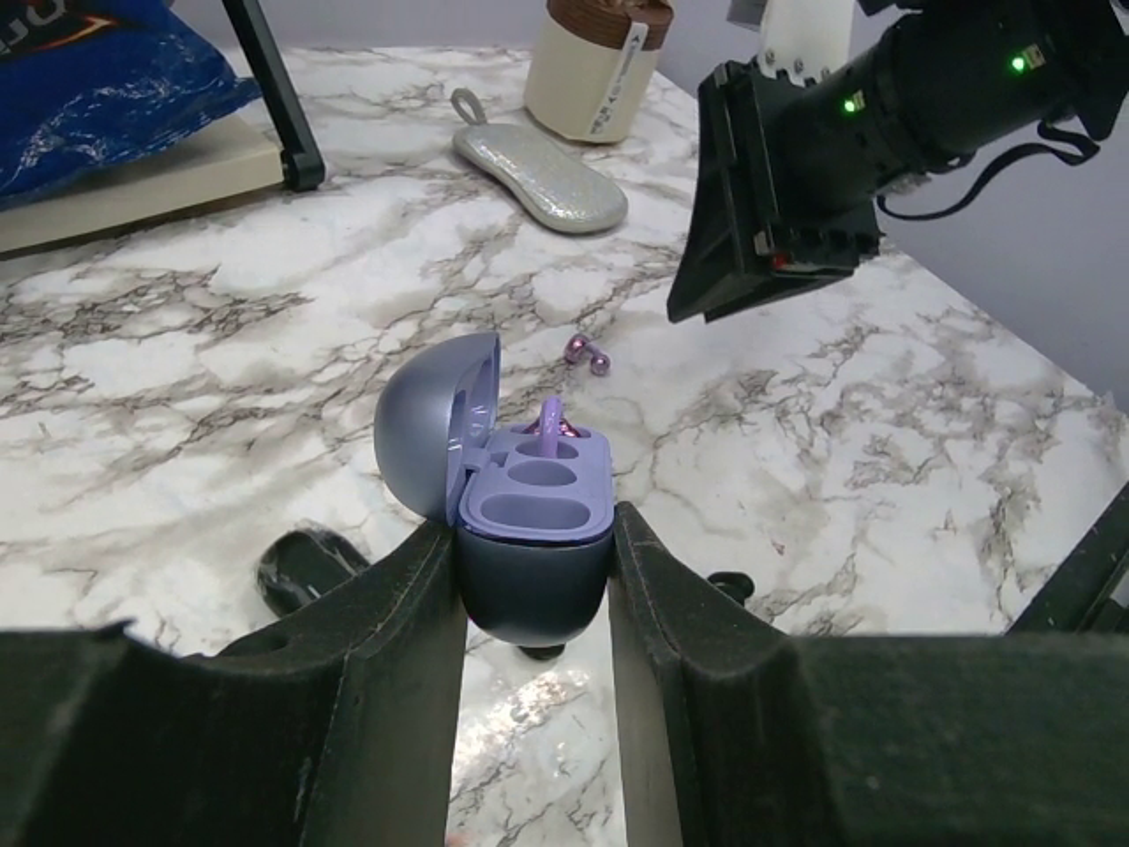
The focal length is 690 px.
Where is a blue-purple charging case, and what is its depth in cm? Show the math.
Position in the image: (531, 516)
Edge pixels: (425, 350), (593, 615)
Size in pixels = √((593 - 425)² + (615 - 350)²) = 314 px
True size ≈ 5.5 cm
Depth = focal length × true size / size in pixels = 690 × 5.5 / 314 = 12.1 cm
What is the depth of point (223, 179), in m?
0.41
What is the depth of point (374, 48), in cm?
66.0
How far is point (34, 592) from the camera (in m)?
0.26
